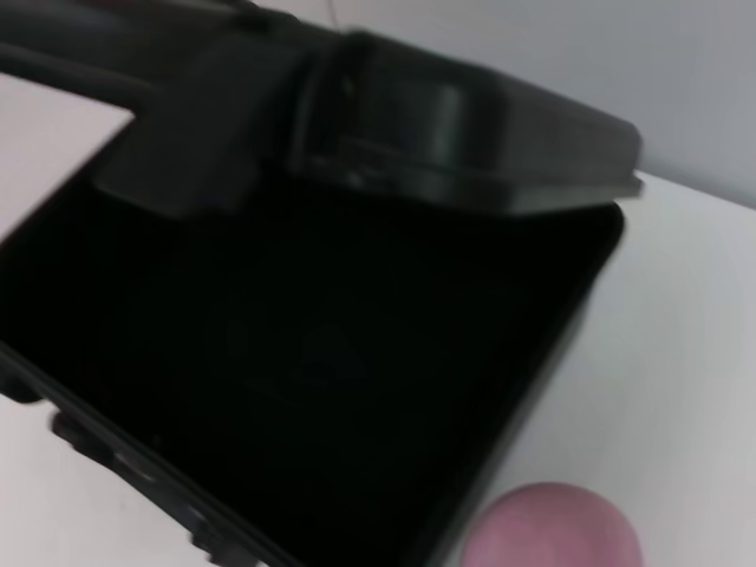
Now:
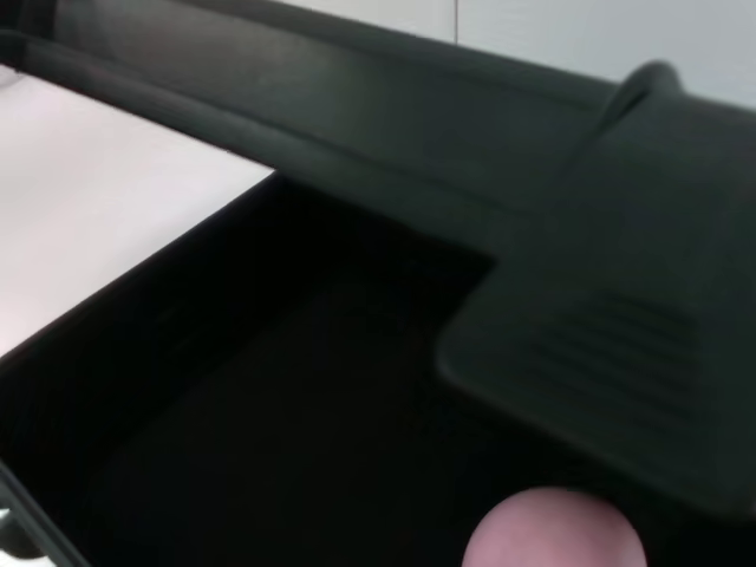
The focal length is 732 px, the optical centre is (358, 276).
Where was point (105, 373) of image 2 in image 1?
[64, 270]
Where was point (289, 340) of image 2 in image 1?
[215, 226]
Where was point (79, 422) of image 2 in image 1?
[52, 311]
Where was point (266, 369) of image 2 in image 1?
[199, 251]
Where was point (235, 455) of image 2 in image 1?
[183, 320]
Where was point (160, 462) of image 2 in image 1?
[124, 335]
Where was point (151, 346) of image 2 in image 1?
[97, 244]
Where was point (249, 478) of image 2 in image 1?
[197, 335]
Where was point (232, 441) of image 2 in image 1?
[179, 310]
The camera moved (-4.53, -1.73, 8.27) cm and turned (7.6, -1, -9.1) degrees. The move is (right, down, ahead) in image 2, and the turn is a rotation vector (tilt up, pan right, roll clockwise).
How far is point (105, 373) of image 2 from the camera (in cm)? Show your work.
In image 1: (64, 270)
Lens distortion: small
Without the rotation = (64, 270) rotated by (-7.6, 1, 9.1) degrees = (75, 321)
Disparity in y = 321 − 373 = -52 px
Pixels from centre = 321 − 276 = 45 px
Depth = (focal length × move down − pixels from centre × move ahead) / disparity = (732 × (-1.73) − 45 × 8.27) / (-52) = (-1266.36 − 372.15) / (-52) = -1638.51 / (-52) = 31.5 cm
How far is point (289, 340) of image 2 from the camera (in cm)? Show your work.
In image 1: (215, 226)
Lens distortion: small
Without the rotation = (215, 226) rotated by (-7.6, 1, 9.1) degrees = (230, 302)
Disparity in x = 230 − 289 = -59 px
Pixels from centre = 230 − 358 = -128 px
Depth = (focal length × move right − pixels from centre × move ahead) / disparity = (732 × (-4.53) − (-128) × 8.27) / (-59) = (-3315.96 − (-1058.56)) / (-59) = -2257.4 / (-59) = 38.3 cm
